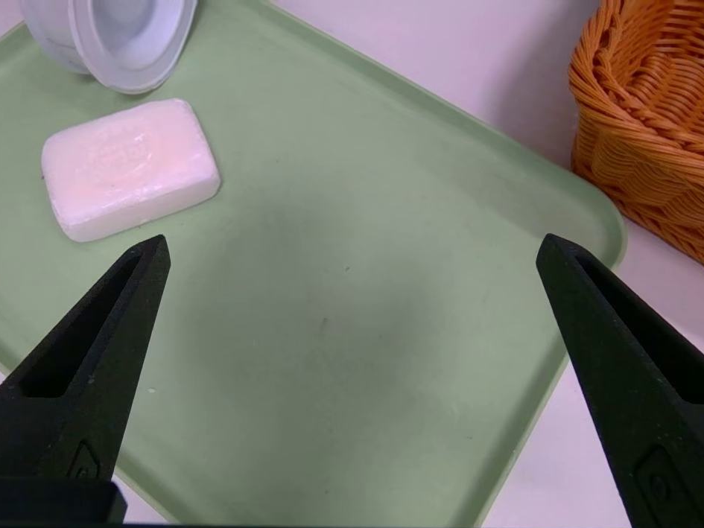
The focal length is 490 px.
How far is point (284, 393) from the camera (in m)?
0.237
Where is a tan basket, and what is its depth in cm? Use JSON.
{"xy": [675, 73], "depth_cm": 30.8}
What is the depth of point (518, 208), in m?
0.279
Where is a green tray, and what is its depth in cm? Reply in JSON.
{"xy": [354, 366], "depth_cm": 24.3}
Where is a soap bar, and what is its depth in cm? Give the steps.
Pixel: (129, 166)
Opposite edges: (49, 194), (207, 142)
Size in the image = √((207 - 49)² + (194 - 142)²) = 166 px
Actual size ≈ 8.4 cm
Depth = focal length × actual size / size in the image = 490 × 8.4 / 166 = 24.8 cm
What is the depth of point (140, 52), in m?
0.288
